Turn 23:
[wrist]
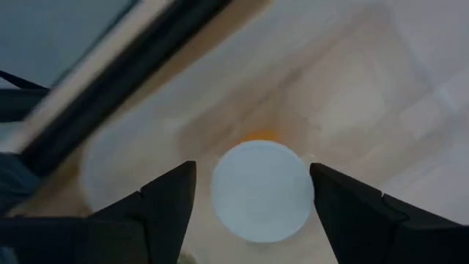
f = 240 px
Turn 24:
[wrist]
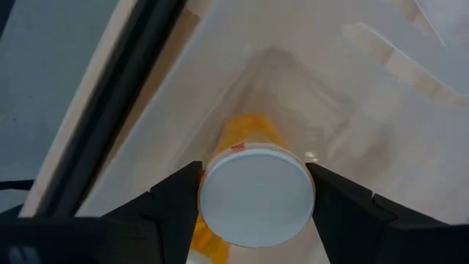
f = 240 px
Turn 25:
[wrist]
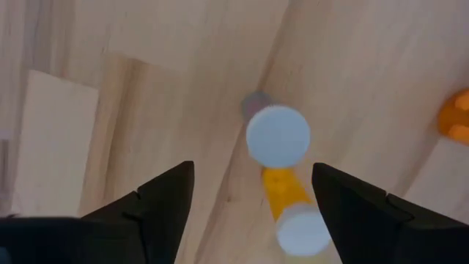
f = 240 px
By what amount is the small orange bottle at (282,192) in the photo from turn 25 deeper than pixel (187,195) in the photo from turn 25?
37 millimeters.

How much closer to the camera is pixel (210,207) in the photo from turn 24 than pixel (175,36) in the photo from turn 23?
64 millimeters.

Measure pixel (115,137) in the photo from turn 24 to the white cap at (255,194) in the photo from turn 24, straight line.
120 millimeters.

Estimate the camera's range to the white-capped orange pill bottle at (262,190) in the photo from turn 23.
98 millimeters.

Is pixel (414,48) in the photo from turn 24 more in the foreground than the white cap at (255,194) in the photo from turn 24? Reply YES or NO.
NO.

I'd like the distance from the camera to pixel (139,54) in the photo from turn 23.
160 millimeters.

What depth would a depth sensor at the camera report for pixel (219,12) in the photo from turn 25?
136 millimeters.

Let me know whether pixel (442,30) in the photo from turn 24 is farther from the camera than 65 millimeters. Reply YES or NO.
YES.

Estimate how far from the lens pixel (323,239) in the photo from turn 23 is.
175 millimeters.

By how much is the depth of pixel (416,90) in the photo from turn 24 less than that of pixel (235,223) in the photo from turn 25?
31 millimeters.

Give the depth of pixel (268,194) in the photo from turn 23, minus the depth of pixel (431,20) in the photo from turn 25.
-48 millimeters.

